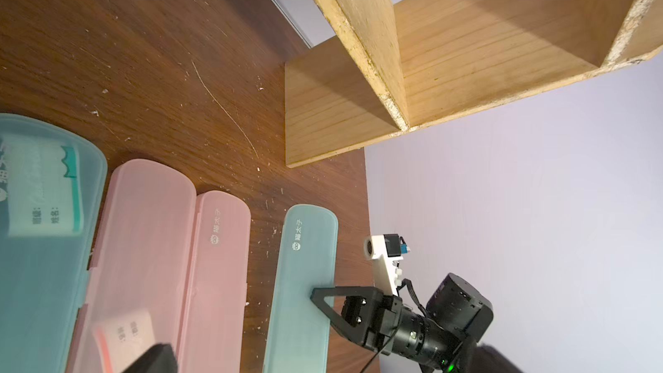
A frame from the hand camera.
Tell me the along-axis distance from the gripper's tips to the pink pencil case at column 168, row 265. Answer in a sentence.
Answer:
In the pointing direction, the distance still to close between the jaws and the pink pencil case at column 168, row 265 is 5.9in.
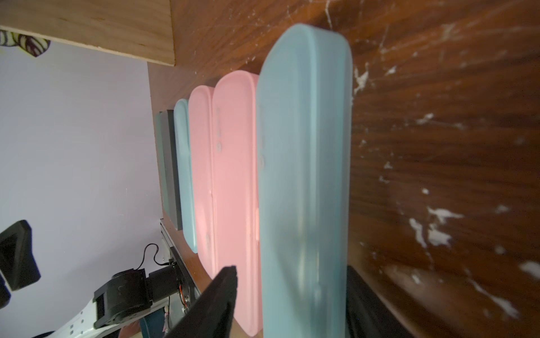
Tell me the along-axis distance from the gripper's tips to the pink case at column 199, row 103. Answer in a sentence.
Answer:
In the pointing direction, the distance still to close between the jaws and the pink case at column 199, row 103 is 6.3in.
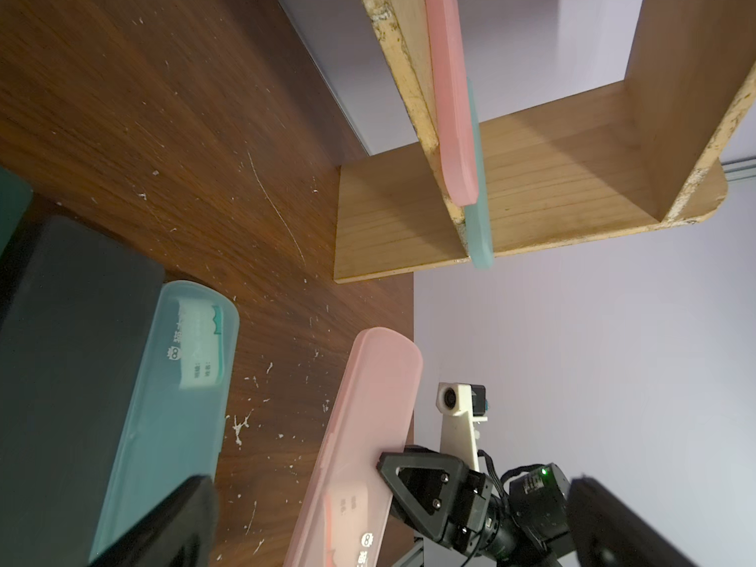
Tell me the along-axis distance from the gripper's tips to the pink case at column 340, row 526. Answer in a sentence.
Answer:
In the pointing direction, the distance still to close between the jaws and the pink case at column 340, row 526 is 3.7in.
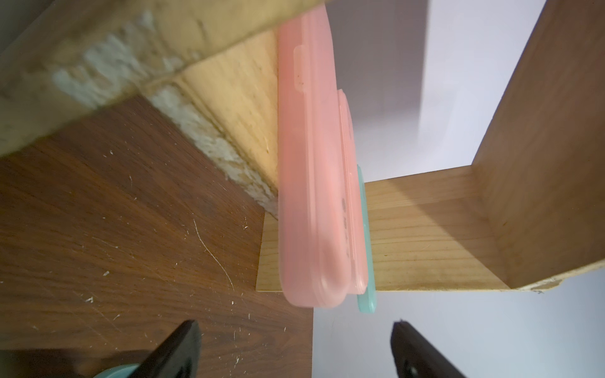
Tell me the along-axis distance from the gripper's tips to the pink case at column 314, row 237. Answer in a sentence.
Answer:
In the pointing direction, the distance still to close between the jaws and the pink case at column 314, row 237 is 0.5in.
